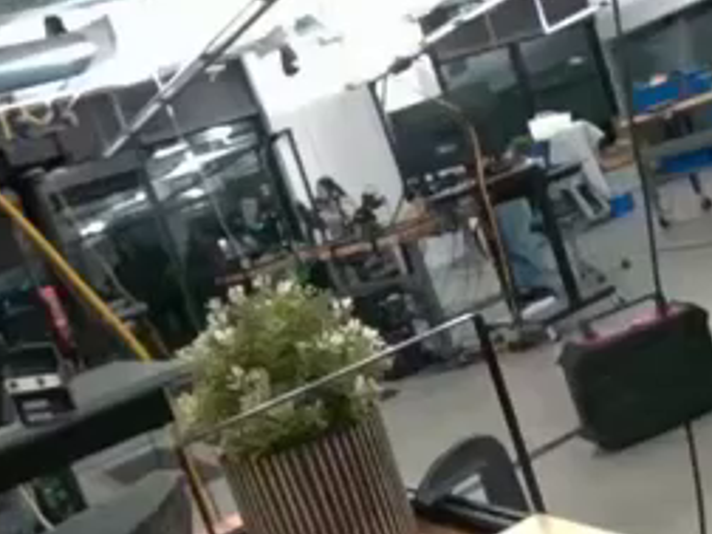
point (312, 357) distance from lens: 0.67 metres
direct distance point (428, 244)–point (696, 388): 2.00 metres
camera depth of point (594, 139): 4.59 metres
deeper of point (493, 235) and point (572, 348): Point (493, 235)
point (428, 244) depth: 4.75 metres
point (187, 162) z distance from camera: 4.70 metres
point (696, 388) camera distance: 2.97 metres
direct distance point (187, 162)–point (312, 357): 4.15 metres
